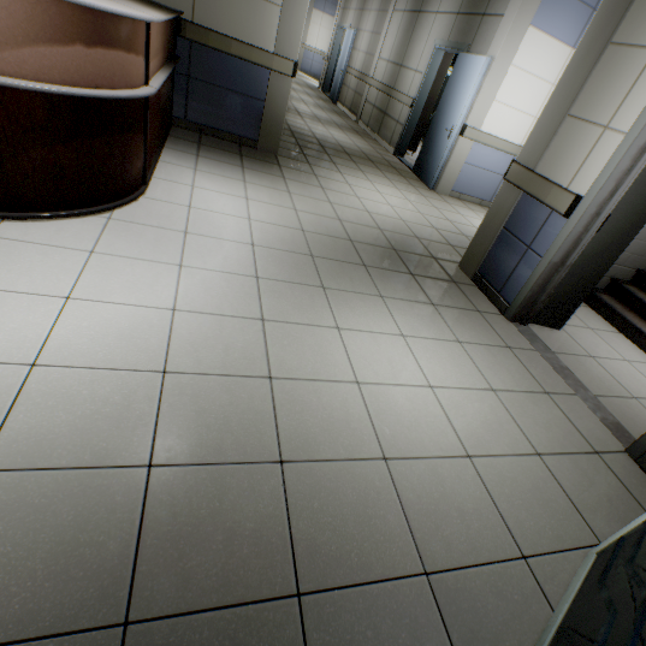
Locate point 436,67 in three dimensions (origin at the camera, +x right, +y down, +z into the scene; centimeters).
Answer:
(228, -509, 773)

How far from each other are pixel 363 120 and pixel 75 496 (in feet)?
37.5

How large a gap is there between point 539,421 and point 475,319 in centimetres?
113

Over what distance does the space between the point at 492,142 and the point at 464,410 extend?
602 cm

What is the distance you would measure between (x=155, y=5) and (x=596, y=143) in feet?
13.6

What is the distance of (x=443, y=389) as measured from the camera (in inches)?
92.7

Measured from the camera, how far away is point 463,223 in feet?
19.1

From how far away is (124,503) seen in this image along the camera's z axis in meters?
1.35

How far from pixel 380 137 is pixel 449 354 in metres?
8.37

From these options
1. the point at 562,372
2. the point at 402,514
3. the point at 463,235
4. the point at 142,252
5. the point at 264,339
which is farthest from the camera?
the point at 463,235

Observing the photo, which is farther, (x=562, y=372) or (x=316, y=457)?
(x=562, y=372)

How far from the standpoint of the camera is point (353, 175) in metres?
6.09

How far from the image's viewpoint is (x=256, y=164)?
4988mm

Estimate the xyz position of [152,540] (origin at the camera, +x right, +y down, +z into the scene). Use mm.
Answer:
(-554, 713, 1273)

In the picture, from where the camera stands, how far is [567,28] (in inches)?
226

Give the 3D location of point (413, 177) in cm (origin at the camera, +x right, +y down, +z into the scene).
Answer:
(176, -280, 743)

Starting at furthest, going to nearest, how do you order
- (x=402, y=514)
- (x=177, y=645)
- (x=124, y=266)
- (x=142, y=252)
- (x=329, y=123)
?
(x=329, y=123) → (x=142, y=252) → (x=124, y=266) → (x=402, y=514) → (x=177, y=645)

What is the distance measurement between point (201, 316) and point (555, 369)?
2.67 meters

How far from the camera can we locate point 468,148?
21.6 ft

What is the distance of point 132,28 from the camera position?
2567mm

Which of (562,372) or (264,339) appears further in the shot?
(562,372)

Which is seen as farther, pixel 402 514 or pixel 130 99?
pixel 130 99

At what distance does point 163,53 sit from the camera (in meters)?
3.76
